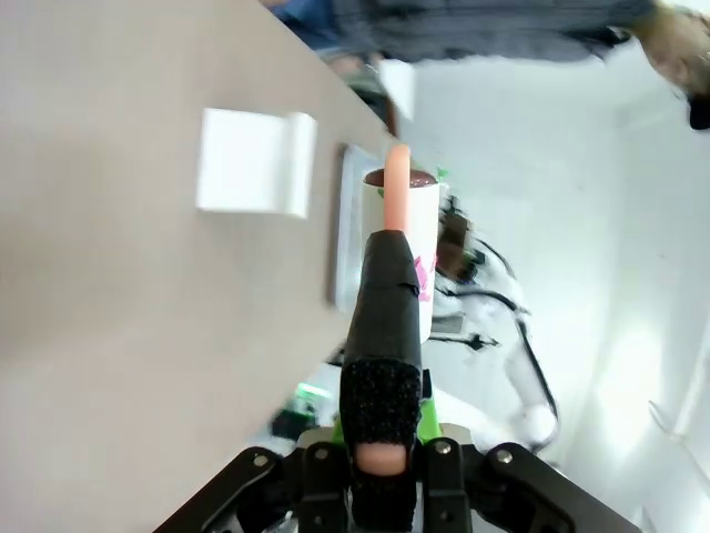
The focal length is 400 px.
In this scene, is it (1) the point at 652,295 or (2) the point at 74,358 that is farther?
(1) the point at 652,295

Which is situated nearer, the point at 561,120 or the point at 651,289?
the point at 651,289

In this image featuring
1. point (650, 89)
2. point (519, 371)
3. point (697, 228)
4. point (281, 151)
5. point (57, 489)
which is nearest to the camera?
point (57, 489)

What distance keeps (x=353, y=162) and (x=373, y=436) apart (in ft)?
2.768

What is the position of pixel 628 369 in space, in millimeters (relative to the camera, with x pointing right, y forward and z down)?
(2175, 2627, 764)

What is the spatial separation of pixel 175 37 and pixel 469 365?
3.884 m

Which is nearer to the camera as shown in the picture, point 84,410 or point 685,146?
point 84,410

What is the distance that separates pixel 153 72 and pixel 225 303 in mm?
272

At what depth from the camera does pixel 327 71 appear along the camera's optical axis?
66.1cm

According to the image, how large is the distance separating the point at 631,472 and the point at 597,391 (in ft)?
3.658

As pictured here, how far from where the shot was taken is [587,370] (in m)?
3.457

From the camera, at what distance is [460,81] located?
11.604 feet

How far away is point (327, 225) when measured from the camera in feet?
2.558

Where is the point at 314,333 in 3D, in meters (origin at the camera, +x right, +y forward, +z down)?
(-0.078, 0.777, 0.118)

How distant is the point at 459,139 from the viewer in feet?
11.910

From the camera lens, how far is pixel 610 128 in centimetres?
317.2

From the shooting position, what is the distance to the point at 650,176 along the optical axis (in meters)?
2.547

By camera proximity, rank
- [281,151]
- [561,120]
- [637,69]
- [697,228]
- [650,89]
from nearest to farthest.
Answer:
[281,151] < [697,228] < [637,69] < [650,89] < [561,120]

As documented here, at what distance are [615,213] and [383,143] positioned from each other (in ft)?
10.465

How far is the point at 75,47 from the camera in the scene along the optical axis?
20.1 cm

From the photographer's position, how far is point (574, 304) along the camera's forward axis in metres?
3.453

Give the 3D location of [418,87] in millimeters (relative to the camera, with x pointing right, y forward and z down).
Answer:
(632, 3662, -1831)

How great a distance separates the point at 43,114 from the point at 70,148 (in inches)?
1.35
